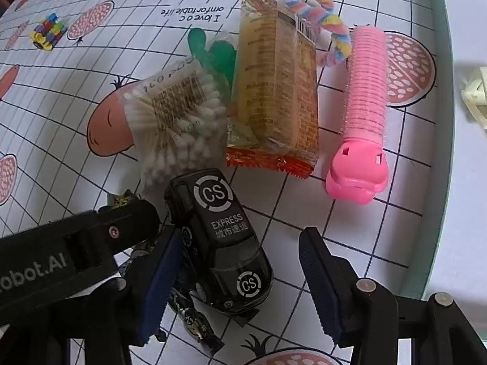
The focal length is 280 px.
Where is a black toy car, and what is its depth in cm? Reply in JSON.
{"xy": [224, 255], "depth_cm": 10.6}
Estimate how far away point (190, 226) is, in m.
0.113
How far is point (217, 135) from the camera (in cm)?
13.8
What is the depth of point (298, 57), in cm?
13.2
